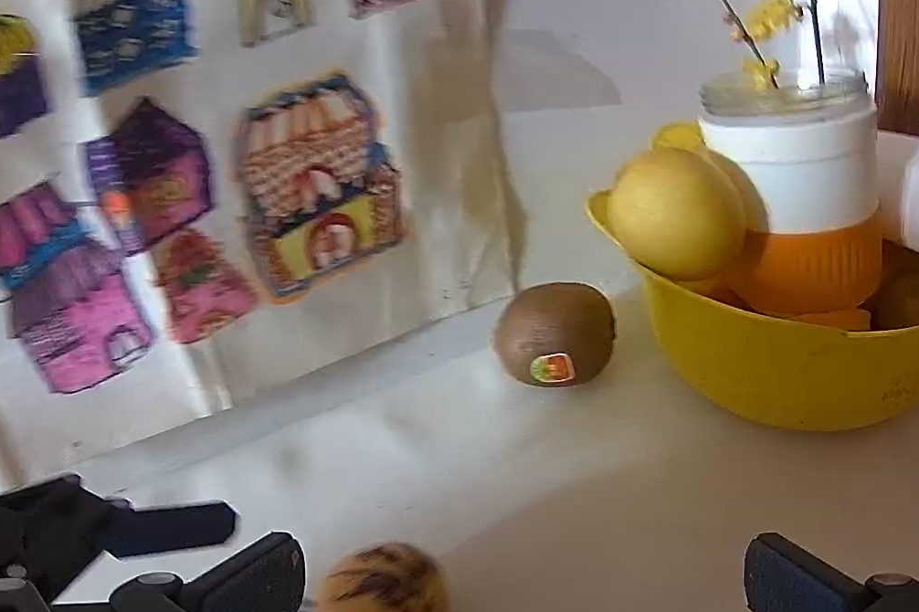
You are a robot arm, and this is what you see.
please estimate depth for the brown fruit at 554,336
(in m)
0.352 meters

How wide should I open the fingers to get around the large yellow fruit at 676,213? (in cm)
5.8 centimeters

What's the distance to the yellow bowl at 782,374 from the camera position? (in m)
0.280 meters

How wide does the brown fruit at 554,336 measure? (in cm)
6.6 centimeters

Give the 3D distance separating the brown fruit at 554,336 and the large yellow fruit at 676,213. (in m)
0.111 meters

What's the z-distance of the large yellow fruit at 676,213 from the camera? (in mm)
261 millimeters

